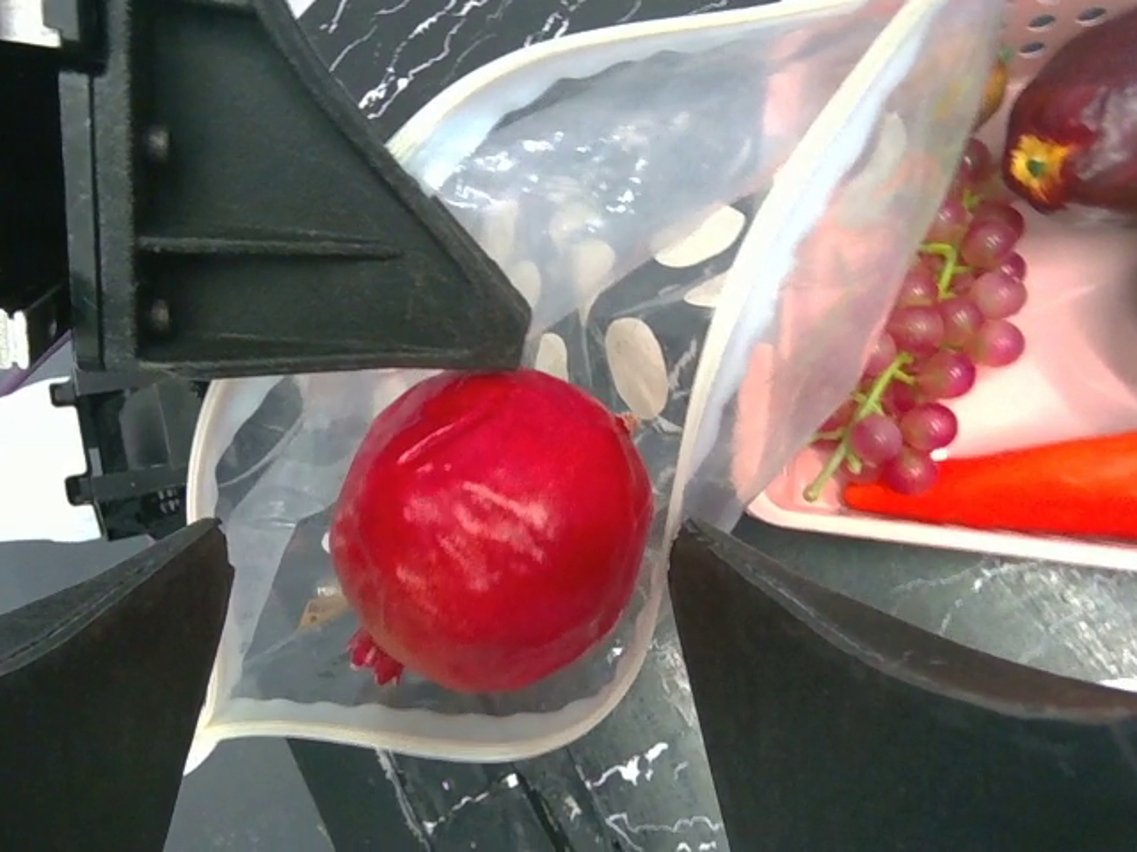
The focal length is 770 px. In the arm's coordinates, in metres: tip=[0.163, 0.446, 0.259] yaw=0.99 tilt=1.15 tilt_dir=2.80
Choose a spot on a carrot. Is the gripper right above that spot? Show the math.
Carrot: pixel (1118, 487)
Going straight down, the gripper lands at: (448, 532)
Offset right in the picture: about 0.150 m
Offset up in the picture: about 0.022 m
Picture right, in the arm's axes = (cos(yaw), sin(yaw)) = (cos(0.99), sin(0.99)) = (0.549, 0.836)
Picture up, in the arm's axes = (-sin(yaw), cos(yaw)) = (-0.836, 0.549)
Move = offset right * picture right + offset up * picture up = 0.150 * (0.549, 0.836) + 0.022 * (-0.836, 0.549) = (0.064, 0.137) m
New position = tip + move = (0.163, 0.446) + (0.064, 0.137) = (0.227, 0.583) m
Distance to move = sqrt(0.064^2 + 0.137^2) = 0.151 m
Lined up (within 0.02 m)? 0.151 >= 0.02, so no
